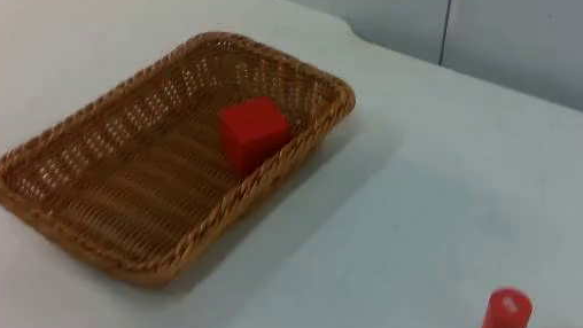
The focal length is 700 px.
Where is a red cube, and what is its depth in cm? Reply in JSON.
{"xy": [255, 130], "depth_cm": 61.1}
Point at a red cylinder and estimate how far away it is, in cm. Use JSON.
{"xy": [510, 307], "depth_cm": 47.7}
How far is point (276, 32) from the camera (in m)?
0.850
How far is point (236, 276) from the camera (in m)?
0.576
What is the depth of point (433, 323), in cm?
54.2
